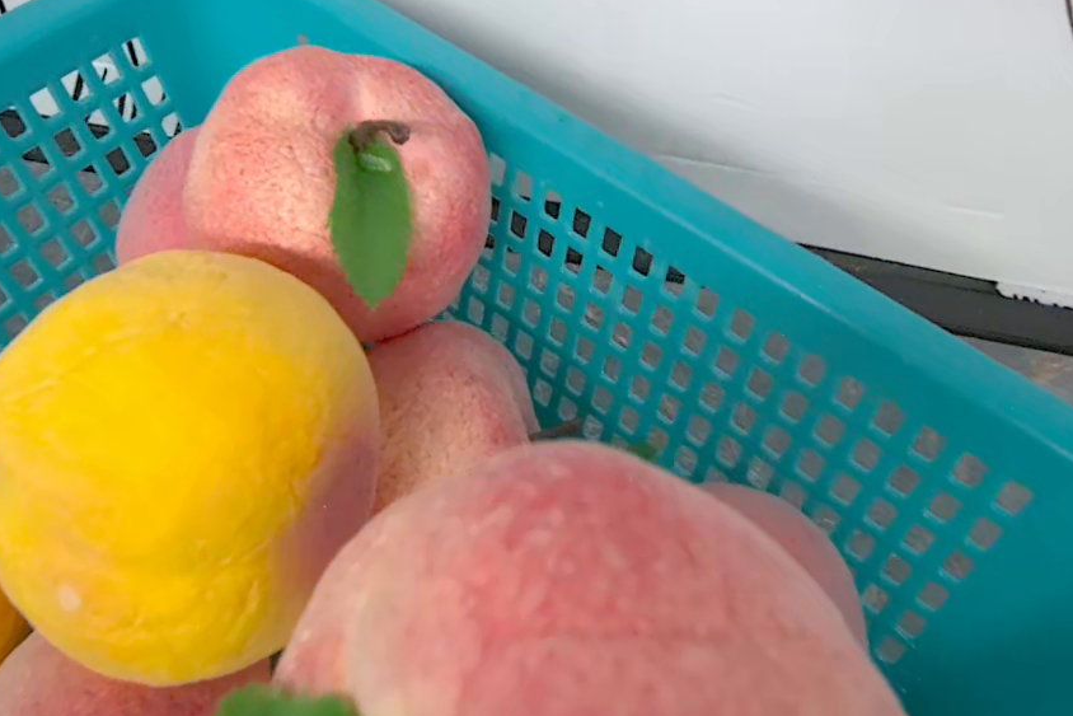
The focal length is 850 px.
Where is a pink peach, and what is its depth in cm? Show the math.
Location: (305, 96)
Opposite edges: (215, 103), (477, 257)
Size in pixels = sqrt((477 - 215)^2 + (257 - 103)^2) = 304 px
True size: about 7.4 cm
Depth = focal length * true size / size in pixels = 850 * 7.4 / 304 = 20.7 cm
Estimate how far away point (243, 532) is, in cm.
15.3
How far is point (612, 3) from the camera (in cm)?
34.3
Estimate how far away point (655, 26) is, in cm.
34.6
